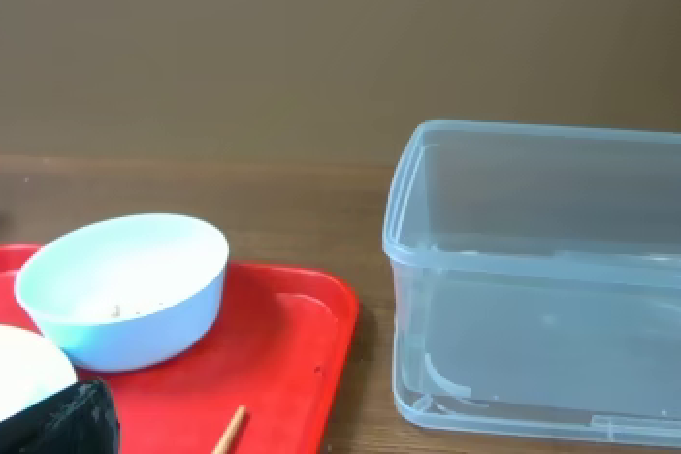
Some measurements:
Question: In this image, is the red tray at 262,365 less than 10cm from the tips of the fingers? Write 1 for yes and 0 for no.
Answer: 0

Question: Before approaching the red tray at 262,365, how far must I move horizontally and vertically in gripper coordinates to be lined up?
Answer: left: 9.3cm and down: 17.9cm

